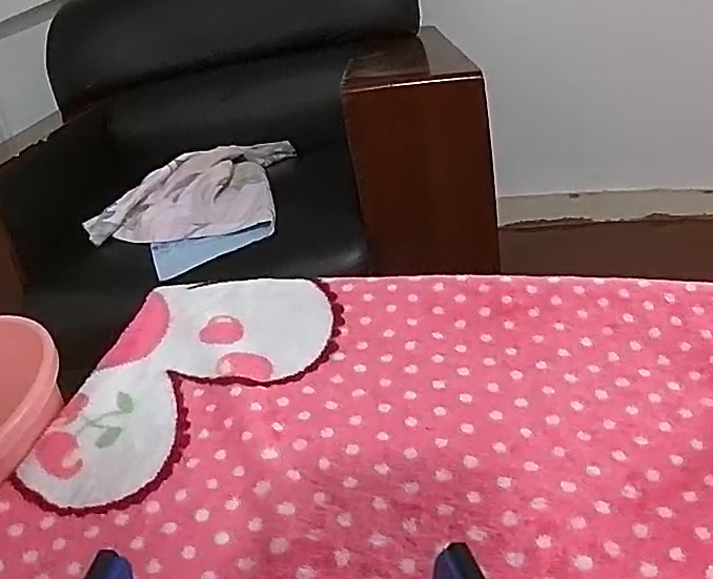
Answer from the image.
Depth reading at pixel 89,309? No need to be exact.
Around 89 centimeters.
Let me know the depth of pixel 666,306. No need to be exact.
It's roughly 35 centimeters from the lens.
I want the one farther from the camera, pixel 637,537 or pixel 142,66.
Farther: pixel 142,66
